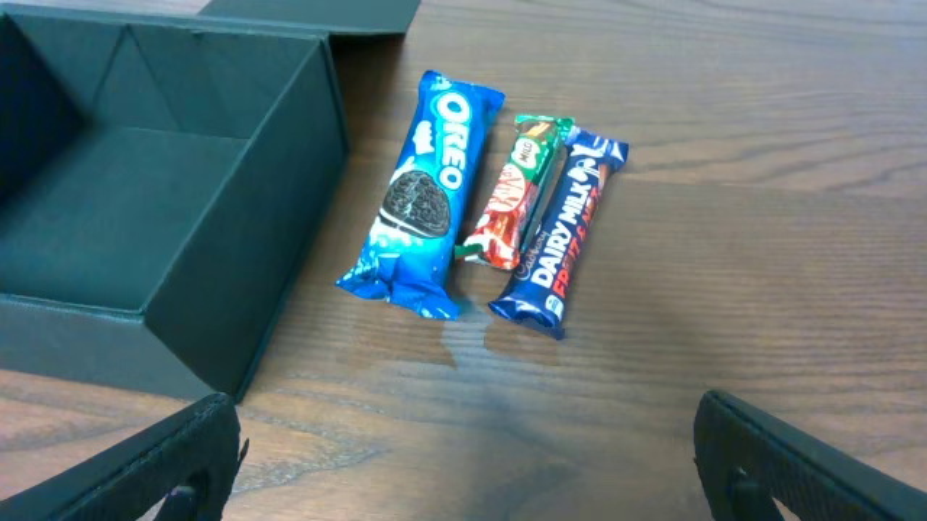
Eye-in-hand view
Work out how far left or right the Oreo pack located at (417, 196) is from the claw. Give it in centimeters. Left: 2.2 centimeters
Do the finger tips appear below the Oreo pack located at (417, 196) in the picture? Yes
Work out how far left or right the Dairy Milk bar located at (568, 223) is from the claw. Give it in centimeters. Right: 5.7 centimeters
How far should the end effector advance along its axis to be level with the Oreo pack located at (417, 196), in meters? Around 0.154 meters
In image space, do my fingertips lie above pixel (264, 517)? Yes
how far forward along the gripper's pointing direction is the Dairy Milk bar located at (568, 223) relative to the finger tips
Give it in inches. Around 6.4 inches
